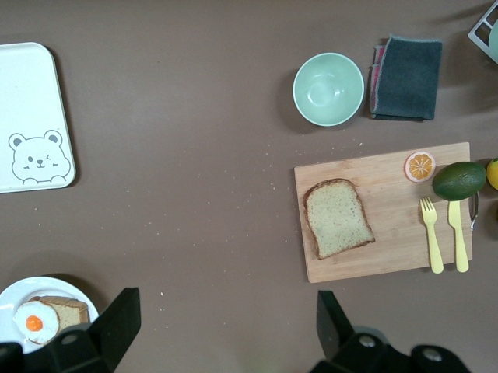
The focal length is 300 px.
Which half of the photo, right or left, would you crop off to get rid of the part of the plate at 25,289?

left

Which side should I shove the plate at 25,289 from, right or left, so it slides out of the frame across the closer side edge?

right

